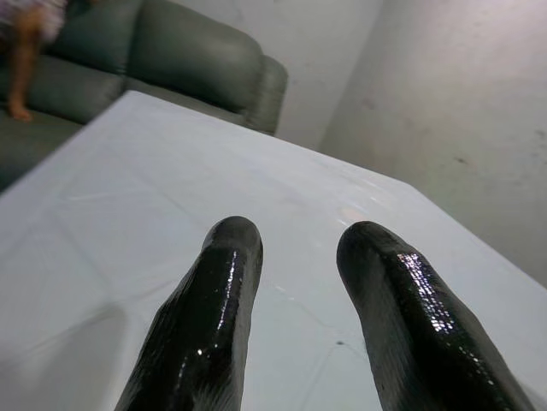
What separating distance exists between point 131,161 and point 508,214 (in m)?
0.94

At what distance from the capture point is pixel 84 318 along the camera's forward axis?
177mm

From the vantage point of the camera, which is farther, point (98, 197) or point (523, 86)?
point (523, 86)

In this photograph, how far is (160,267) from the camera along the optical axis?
0.782 feet

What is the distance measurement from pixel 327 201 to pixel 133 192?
30.0cm

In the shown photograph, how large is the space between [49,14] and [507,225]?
1545 millimetres

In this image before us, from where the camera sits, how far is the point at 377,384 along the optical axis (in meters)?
0.07

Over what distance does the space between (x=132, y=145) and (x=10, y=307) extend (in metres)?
0.30

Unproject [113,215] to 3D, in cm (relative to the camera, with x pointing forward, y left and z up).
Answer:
(27.3, 13.1, -0.8)

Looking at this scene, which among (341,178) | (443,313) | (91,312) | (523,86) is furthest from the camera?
(523,86)

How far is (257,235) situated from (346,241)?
26 millimetres

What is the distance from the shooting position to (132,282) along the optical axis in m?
0.21

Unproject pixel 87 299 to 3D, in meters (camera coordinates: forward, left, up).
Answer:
(0.189, 0.105, -0.052)

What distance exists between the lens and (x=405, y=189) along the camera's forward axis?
865 mm

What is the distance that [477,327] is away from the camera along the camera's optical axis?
62 millimetres

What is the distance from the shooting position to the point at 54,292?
7.24 inches

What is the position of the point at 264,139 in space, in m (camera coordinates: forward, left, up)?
(0.785, 0.032, 0.149)

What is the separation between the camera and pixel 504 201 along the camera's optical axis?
0.93m

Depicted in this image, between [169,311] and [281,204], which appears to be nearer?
[169,311]

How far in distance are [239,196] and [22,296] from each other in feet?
0.86

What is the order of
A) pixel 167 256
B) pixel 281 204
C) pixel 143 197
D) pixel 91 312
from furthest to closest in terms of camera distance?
pixel 281 204
pixel 143 197
pixel 167 256
pixel 91 312

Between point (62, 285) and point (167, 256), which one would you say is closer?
point (62, 285)

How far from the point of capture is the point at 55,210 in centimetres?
24.9
